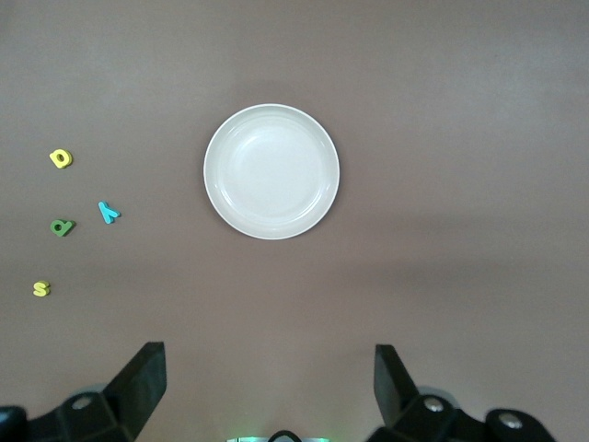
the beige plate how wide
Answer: 199 mm.
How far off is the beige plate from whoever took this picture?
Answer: 541 mm.
